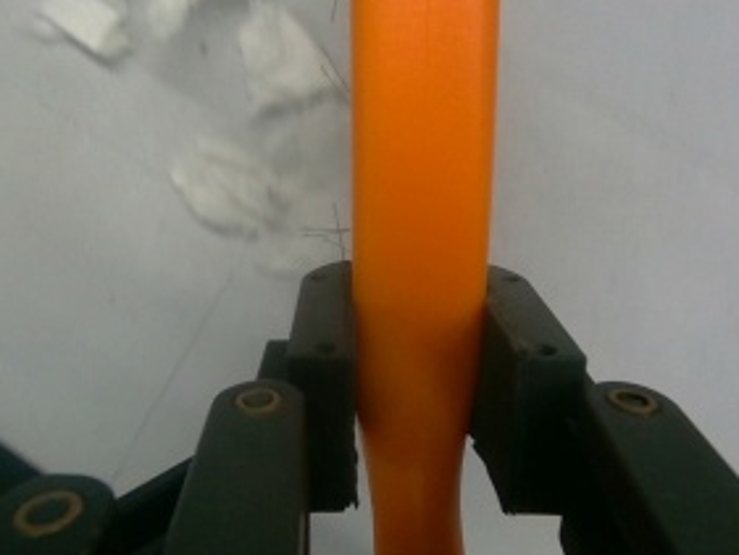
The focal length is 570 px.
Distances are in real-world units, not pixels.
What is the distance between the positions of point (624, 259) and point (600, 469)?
12.9cm

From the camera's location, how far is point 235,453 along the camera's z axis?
0.202 ft

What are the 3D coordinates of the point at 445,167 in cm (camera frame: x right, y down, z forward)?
(1.1, -1.6, 8.3)

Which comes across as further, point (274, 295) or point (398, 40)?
point (274, 295)

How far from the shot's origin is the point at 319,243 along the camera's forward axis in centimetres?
18.7

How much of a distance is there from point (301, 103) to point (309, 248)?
0.048 metres

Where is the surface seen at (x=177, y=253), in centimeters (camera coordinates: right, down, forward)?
(-6.5, -0.8, 19.1)

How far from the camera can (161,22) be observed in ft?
0.638

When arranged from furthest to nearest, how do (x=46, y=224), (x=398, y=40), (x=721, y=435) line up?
1. (x=46, y=224)
2. (x=721, y=435)
3. (x=398, y=40)

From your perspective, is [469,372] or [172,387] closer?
[469,372]

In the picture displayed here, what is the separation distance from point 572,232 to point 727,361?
0.061 m

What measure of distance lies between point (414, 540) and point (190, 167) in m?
0.143

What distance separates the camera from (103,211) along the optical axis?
194 millimetres

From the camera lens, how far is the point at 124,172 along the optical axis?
194 millimetres

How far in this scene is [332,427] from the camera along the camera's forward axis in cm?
7.7

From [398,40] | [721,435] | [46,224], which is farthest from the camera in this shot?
[46,224]

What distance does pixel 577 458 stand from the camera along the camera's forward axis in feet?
0.242

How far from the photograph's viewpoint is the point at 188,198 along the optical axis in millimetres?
191

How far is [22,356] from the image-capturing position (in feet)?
0.640

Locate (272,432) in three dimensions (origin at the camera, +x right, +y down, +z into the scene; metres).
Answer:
(-0.011, 0.018, 0.065)

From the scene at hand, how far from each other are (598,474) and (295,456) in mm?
35

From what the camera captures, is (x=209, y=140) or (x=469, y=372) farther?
(x=209, y=140)

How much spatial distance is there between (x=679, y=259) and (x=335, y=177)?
0.111 meters
